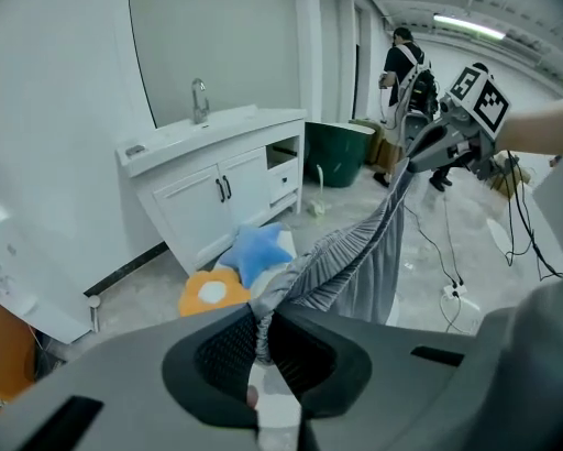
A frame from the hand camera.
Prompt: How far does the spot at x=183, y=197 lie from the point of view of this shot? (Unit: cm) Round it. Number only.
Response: 59

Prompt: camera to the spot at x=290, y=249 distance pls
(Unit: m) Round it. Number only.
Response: 0.87

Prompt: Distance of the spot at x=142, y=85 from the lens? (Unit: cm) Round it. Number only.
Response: 53

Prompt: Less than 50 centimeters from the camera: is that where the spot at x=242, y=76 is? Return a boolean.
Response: false

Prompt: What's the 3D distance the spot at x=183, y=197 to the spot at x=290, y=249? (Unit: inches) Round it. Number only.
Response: 23

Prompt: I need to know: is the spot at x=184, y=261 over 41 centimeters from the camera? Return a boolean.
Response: true

